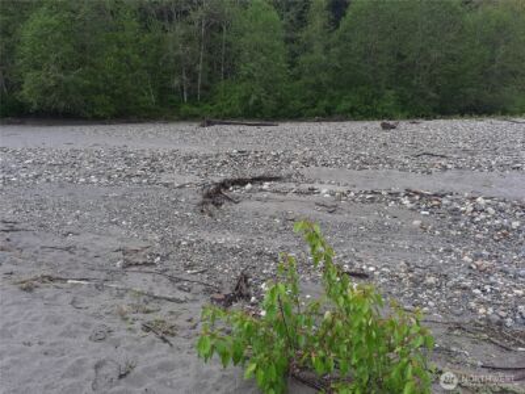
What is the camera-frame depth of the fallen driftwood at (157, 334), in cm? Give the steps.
Edge pixels: (141, 325), (173, 344)
Real size across the view: about 25.6 cm
Size in pixels = sqrt((173 - 141)^2 + (344 - 325)^2) = 37 px
Focal length: about 380 px
Depth = focal length * real size / size in pixels = 380 * 25.6 / 37 = 262.9 cm
